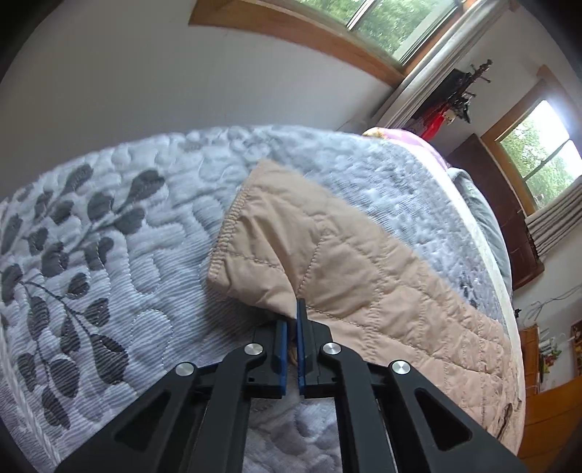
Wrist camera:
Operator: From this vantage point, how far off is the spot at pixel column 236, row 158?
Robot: That's 16.3 centimeters.
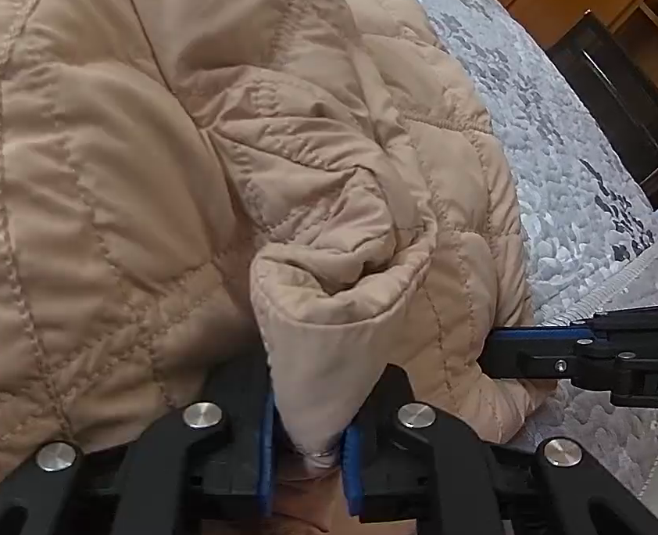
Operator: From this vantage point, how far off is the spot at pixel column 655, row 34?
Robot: That's 140.5 centimeters.
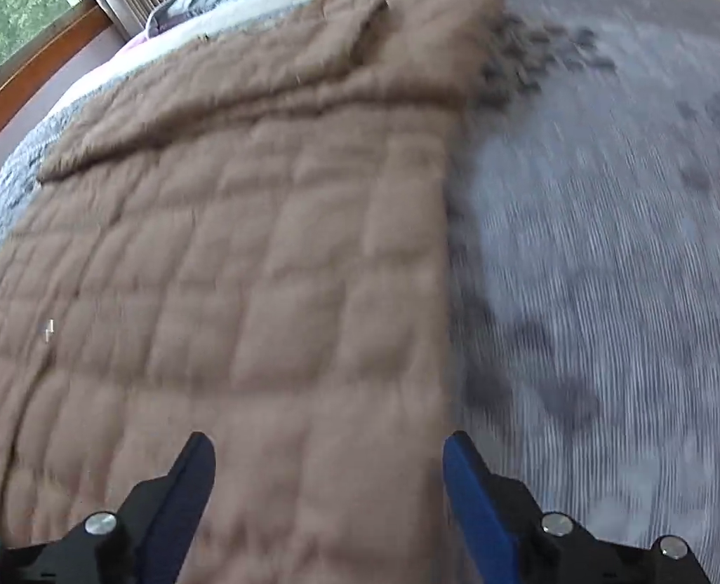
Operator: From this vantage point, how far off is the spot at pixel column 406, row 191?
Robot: That's 19.9 centimeters.
